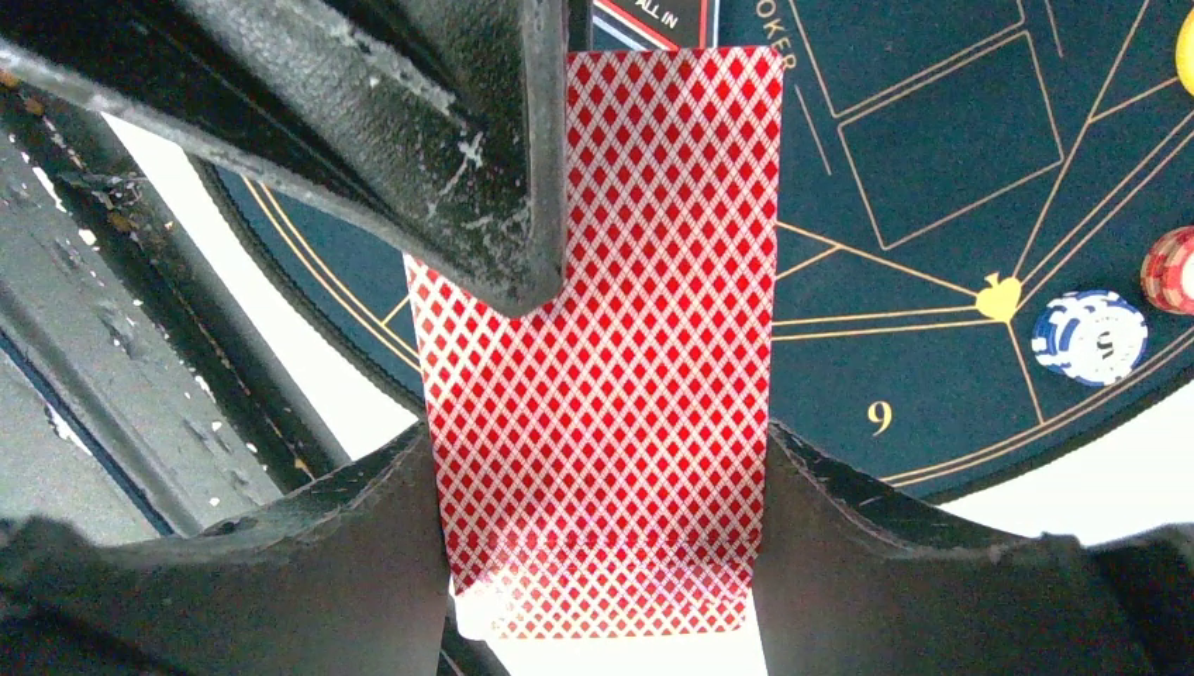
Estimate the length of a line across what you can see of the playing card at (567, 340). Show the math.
Physical size ≈ 6.2 cm
Opposite edges: (417, 335), (771, 347)
Size in pixels = √((771 − 417)² + (347 − 335)²) = 354 px
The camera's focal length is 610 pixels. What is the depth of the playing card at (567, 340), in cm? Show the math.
Depth = focal length × physical size / size in pixels = 610 × 6.2 / 354 = 10.7 cm
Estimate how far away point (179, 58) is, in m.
0.067
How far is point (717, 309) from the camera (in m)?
0.103
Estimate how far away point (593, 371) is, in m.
0.107
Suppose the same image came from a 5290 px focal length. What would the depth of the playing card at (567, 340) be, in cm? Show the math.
Depth = focal length × physical size / size in pixels = 5290 × 6.2 / 354 = 92.6 cm
